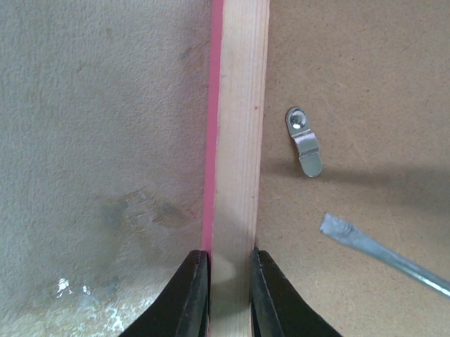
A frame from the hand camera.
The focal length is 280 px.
Operator: Can u tell how long the metal clip is
(Unit: cm)
Robot: 2.6 centimetres.
Operator: Find the distance between the metal clip and the camera. (Unit: cm)
Robot: 9.6 centimetres.
